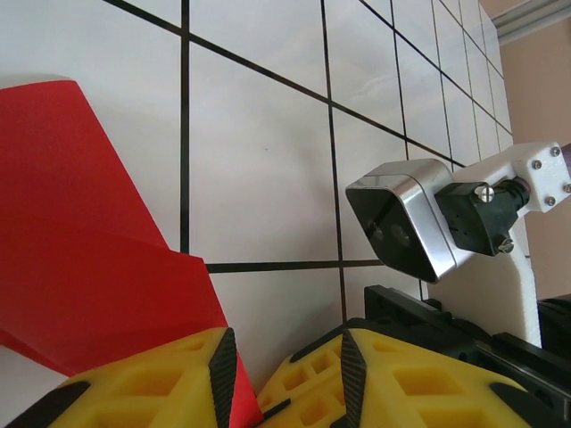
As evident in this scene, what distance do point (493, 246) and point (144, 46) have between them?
14.6cm

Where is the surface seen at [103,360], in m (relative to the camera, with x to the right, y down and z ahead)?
(-0.050, 0.040, 0.097)

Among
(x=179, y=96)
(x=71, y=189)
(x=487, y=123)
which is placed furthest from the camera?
(x=487, y=123)

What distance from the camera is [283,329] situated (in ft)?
0.548

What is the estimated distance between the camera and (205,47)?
157 millimetres

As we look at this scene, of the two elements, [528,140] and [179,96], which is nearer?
[179,96]

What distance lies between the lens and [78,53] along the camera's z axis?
0.119 m

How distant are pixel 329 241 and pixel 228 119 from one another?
0.286ft

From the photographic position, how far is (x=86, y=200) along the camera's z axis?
11.0 cm

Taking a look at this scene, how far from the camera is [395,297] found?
170mm

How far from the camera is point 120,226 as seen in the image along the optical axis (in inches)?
4.55

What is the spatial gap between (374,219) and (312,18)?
149mm

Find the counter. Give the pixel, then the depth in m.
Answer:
(259, 161), 0.171 m

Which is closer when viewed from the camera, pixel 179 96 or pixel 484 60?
pixel 179 96

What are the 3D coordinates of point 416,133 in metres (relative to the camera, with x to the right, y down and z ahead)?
(0.115, -0.072, 0.306)

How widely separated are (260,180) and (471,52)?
456 mm

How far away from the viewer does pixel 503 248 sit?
11.6cm

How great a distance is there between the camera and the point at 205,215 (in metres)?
0.146
